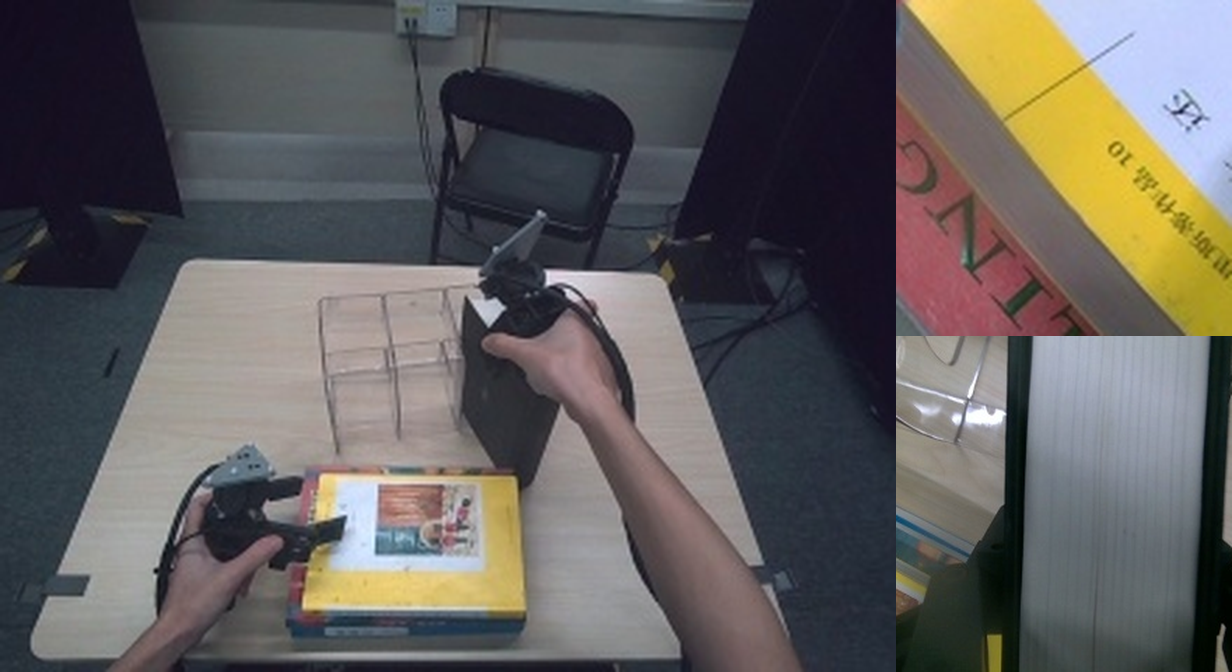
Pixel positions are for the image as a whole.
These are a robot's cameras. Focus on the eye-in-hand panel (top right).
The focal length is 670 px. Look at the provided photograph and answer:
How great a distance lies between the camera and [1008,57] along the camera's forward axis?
0.096m

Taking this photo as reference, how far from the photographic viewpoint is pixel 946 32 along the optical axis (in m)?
0.093

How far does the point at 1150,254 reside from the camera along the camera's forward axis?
3.64 inches

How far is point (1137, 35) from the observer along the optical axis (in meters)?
0.111

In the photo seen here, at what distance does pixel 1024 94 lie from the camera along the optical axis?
0.310ft

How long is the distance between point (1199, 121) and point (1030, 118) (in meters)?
0.030

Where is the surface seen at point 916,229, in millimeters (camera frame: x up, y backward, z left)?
(-9, -94, 21)

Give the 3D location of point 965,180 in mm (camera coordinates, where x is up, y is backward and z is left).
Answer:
(-2, -102, 15)

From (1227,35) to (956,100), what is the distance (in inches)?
2.13

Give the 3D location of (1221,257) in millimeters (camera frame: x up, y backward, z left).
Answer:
(-12, -98, -21)

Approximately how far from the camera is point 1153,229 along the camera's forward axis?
0.095 meters

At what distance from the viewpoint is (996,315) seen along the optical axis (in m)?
0.093

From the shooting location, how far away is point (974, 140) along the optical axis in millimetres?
96

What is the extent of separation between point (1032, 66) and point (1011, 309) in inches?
1.36

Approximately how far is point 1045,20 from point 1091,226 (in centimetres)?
3.3

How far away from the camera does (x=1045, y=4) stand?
104mm

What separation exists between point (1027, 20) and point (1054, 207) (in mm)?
29
